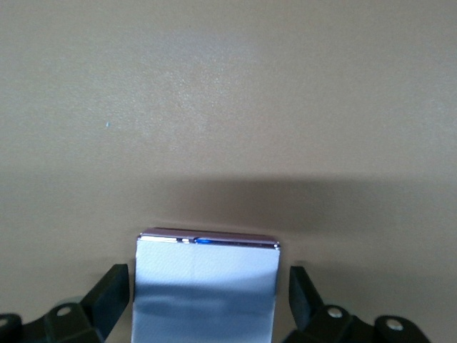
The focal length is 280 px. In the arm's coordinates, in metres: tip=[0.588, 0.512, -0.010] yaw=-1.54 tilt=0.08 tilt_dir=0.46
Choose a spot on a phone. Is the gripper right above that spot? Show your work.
Phone: at (207, 293)
Where the gripper would land: (212, 273)
Offset right in the picture ≈ 0.000 m
Offset up in the picture ≈ -0.001 m
Picture right, in the arm's axes = (cos(yaw), sin(yaw)) = (cos(-1.54), sin(-1.54)) = (0.031, -1.000)
Picture up, in the arm's axes = (-sin(yaw), cos(yaw)) = (1.000, 0.031)
Move = offset right × picture right + offset up × picture up = 0.000 × (0.031, -1.000) + (-0.001) × (1.000, 0.031) = (-0.001, 0.000) m
New position = tip + move = (0.588, 0.512) + (-0.001, 0.000) = (0.587, 0.512) m
Distance to move = √((-0.001)² + 0.000²) = 0.001 m
Lined up (within 0.02 m)? 0.001 < 0.02, so yes
